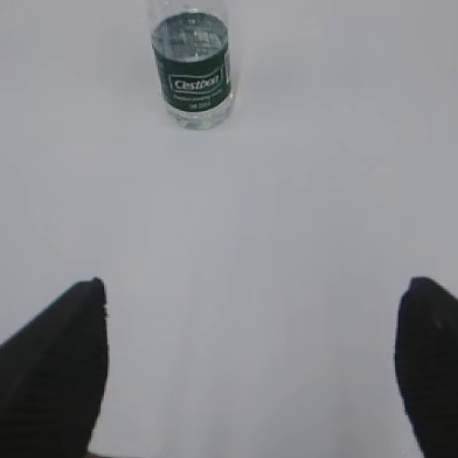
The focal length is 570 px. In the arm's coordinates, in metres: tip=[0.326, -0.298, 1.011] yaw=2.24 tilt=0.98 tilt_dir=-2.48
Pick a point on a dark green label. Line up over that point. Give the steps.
Dark green label: pixel (194, 87)
Spot straight below the gripper: (233, 448)
Error right in the image ≈ -0.029 m
Error up in the image ≈ 0.251 m
Image right, in the arm's axes = (cos(yaw), sin(yaw)) = (cos(2.24), sin(2.24)) = (-0.620, 0.784)
Image up, in the arm's axes = (-sin(yaw), cos(yaw)) = (-0.784, -0.620)
Move = error right · image right + error up · image up = -0.029 · (-0.620, 0.784) + 0.251 · (-0.784, -0.620) = (-0.179, -0.178) m
Target = tip + move = (0.326, -0.298) + (-0.179, -0.178) = (0.147, -0.476) m
Distance to move = √((-0.179)² + (-0.178)²) = 0.252 m
Lined up already (within 0.02 m)? 0.252 ≥ 0.02, so no
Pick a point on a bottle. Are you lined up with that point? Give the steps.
Bottle: pixel (186, 2)
Spot straight below the gripper: (233, 448)
Error right in the image ≈ -0.033 m
Error up in the image ≈ 0.270 m
Image right, in the arm's axes = (cos(yaw), sin(yaw)) = (cos(2.24), sin(2.24)) = (-0.620, 0.784)
Image up, in the arm's axes = (-sin(yaw), cos(yaw)) = (-0.784, -0.620)
Move = error right · image right + error up · image up = -0.033 · (-0.620, 0.784) + 0.270 · (-0.784, -0.620) = (-0.191, -0.193) m
Target = tip + move = (0.326, -0.298) + (-0.191, -0.193) = (0.135, -0.491) m
Distance to move = √((-0.191)² + (-0.193)²) = 0.272 m
Lined up (within 0.02 m)? 0.272 ≥ 0.02, so no
